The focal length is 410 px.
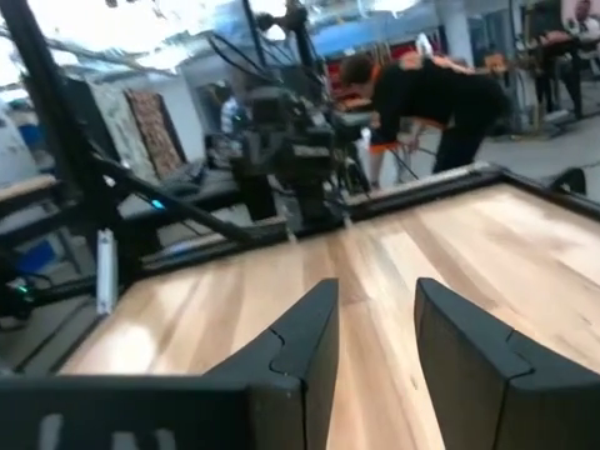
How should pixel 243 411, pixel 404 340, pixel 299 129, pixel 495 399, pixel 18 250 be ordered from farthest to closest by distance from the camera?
1. pixel 18 250
2. pixel 299 129
3. pixel 404 340
4. pixel 495 399
5. pixel 243 411

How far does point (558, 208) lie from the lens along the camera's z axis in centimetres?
52.9

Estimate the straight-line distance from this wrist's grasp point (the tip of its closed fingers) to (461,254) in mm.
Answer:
419

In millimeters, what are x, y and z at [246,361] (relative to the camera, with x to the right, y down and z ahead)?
(-8, 21, 63)

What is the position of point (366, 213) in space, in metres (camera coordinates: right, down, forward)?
(0.120, -0.021, 0.716)

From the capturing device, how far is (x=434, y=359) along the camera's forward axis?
8.5 cm

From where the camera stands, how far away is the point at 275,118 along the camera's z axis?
0.596m

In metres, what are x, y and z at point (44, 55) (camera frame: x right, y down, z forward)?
(-0.391, -0.261, 0.658)

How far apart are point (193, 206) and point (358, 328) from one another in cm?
47.5

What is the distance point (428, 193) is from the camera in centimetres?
70.8

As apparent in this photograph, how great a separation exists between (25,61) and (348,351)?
2.127ft

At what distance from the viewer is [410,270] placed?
0.486 metres

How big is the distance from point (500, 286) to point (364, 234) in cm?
26.8

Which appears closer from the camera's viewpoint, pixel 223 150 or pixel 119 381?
pixel 119 381

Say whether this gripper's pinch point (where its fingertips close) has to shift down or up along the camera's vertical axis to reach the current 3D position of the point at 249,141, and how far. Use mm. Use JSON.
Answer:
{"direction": "up", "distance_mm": 131}

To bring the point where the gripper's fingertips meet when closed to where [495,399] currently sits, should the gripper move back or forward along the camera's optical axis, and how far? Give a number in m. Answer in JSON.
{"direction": "back", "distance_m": 0.049}

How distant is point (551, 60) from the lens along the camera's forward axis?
4168 millimetres

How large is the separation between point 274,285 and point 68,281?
475 millimetres

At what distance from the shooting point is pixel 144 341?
518 mm

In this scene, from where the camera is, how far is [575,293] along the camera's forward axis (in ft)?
1.150

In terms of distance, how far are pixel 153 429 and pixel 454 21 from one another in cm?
515.0

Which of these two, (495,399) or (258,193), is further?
(258,193)

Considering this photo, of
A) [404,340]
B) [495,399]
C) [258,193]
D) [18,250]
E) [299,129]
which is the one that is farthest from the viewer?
[258,193]

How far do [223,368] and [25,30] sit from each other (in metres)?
0.768

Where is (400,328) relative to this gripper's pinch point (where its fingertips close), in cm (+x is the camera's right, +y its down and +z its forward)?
(7.7, 8.1, 27.6)

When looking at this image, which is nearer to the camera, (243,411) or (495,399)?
(243,411)

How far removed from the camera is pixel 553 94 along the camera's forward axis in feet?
14.072
